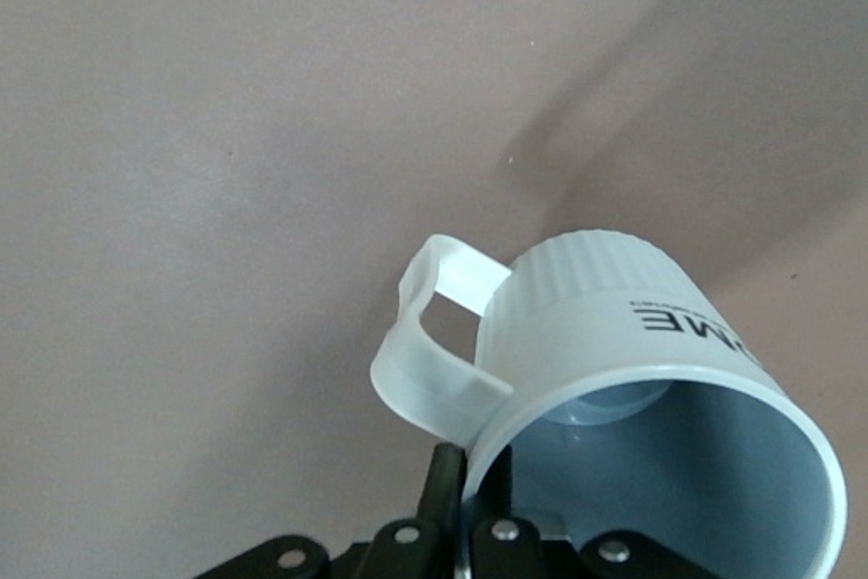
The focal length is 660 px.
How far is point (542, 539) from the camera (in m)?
0.118
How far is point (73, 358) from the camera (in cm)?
28.0
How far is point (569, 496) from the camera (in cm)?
20.6
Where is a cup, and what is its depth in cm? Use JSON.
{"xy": [645, 422], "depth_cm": 23.3}
